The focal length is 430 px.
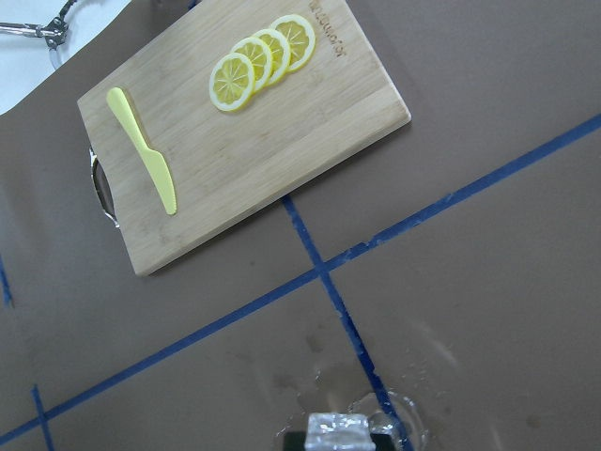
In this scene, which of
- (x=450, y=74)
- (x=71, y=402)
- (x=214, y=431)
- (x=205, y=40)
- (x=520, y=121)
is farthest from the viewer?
(x=71, y=402)

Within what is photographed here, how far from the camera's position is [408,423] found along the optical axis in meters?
0.373

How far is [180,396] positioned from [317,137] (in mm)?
302

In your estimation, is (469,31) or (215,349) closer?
(469,31)

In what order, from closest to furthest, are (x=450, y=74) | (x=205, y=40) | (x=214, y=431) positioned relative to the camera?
1. (x=450, y=74)
2. (x=214, y=431)
3. (x=205, y=40)

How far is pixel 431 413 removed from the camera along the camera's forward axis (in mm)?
367

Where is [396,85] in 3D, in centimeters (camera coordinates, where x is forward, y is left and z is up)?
(40.6, -8.9, 12.9)

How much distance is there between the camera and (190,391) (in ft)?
1.487

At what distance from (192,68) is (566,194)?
1.259 feet

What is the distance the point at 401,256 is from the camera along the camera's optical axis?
0.389 metres

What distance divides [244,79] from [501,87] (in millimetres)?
240

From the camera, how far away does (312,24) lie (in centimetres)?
42.5

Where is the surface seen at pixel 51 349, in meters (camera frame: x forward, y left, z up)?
(0.528, 0.305, -0.152)

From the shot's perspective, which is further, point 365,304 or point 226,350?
point 226,350

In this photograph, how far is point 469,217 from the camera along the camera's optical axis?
14.67 inches

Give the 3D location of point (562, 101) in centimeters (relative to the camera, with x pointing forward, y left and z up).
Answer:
(35.5, -21.4, 10.0)

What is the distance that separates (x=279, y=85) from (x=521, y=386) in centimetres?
34.4

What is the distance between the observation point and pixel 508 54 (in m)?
0.374

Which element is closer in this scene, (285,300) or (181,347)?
(285,300)

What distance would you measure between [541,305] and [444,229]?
0.096 metres

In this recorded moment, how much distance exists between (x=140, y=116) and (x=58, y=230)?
0.612ft

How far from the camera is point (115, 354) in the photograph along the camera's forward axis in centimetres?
49.2

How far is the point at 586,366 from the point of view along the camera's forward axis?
331mm
